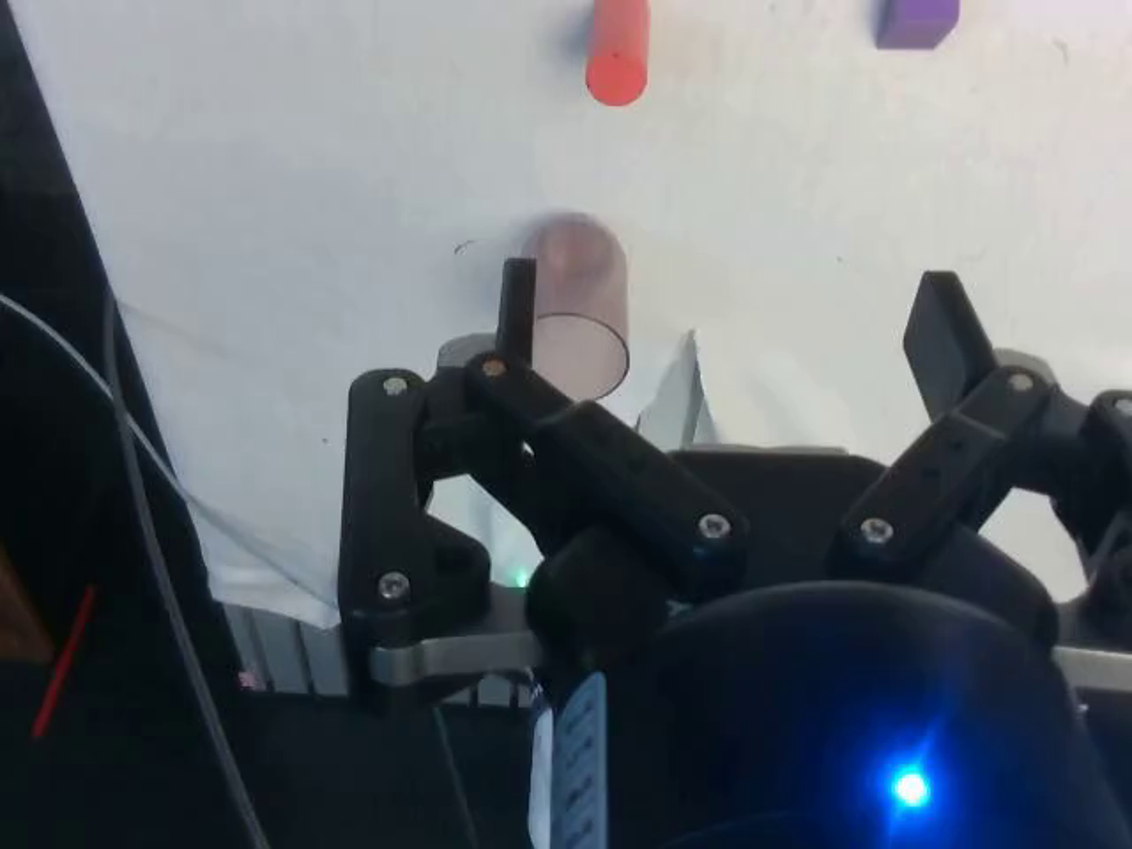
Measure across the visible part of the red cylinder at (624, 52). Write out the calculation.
Actual size ~ 2.6 cm
Endpoints: (592, 51), (648, 54)
Size in the image = sqrt((648 - 592)**2 + (54 - 51)**2) = 56 px
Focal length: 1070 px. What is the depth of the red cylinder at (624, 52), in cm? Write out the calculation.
Distance = focal length * actual size / size in the image = 1070 * 2.6 / 56 = 49.7 cm
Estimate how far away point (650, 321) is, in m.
0.691
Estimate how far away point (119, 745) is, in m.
1.338
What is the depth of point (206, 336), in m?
0.721
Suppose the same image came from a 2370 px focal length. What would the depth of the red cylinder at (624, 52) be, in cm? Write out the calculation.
Distance = focal length * actual size / size in the image = 2370 * 2.6 / 56 = 110.0 cm
